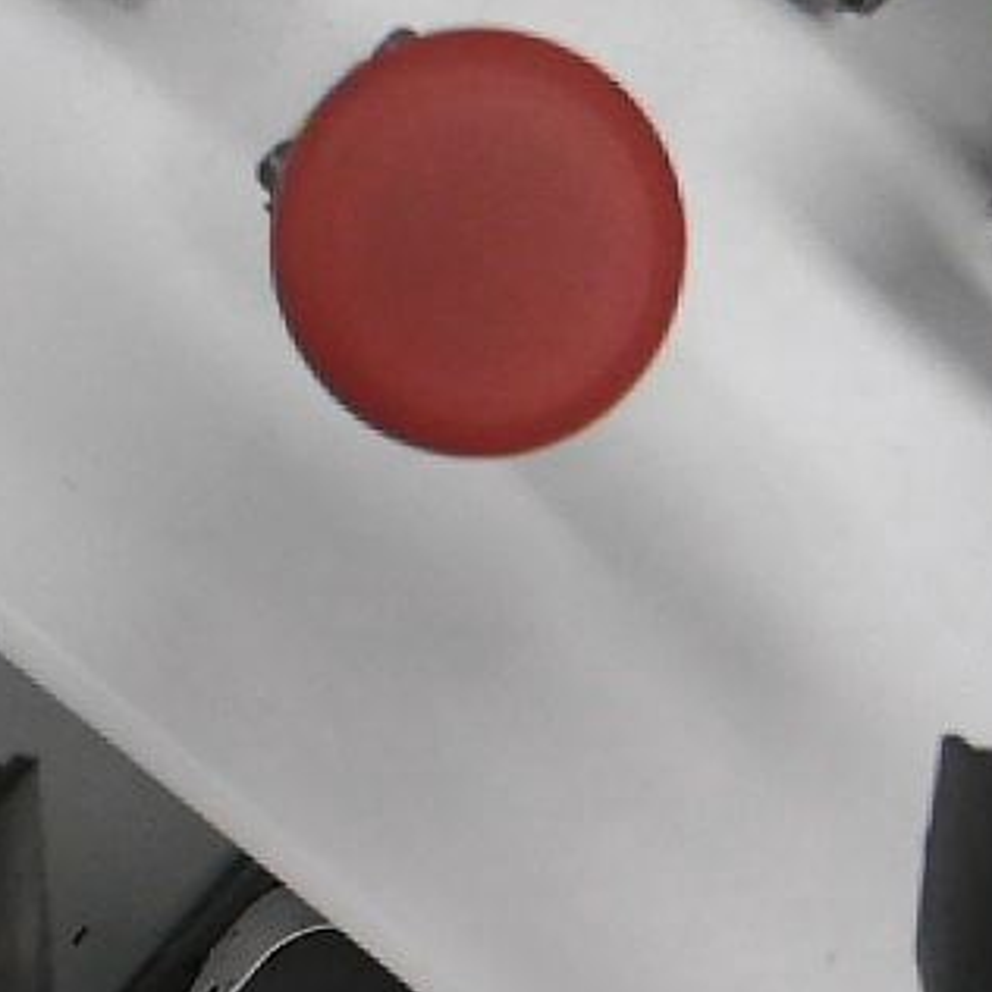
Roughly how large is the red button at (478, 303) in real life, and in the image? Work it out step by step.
Real size ≈ 3.8 cm
Edge pixels: (478, 29), (478, 453)
Apparent size = 453 - 29 = 424 px
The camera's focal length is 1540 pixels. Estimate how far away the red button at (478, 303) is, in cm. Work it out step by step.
Depth = focal length * real size / apparent size = 1540 * 3.8 / 424 = 13.8 cm
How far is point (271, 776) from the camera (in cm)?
22.2
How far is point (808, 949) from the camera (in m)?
0.24
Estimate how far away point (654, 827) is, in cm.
23.0
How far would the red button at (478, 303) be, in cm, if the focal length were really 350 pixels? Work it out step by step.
Depth = focal length * real size / apparent size = 350 * 3.8 / 424 = 3.1 cm
